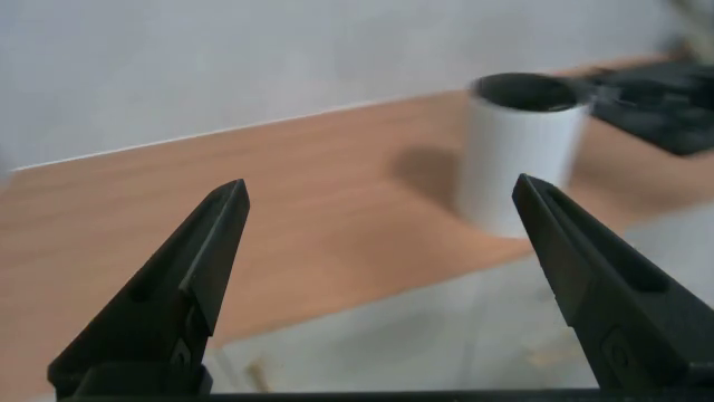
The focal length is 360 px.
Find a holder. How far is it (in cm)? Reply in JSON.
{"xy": [519, 151], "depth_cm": 46.3}
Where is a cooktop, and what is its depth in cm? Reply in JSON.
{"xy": [664, 101], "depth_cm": 93.7}
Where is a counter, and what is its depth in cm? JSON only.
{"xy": [279, 223], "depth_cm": 60.2}
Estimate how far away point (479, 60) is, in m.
1.023
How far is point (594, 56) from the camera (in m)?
1.146
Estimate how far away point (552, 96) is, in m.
0.474
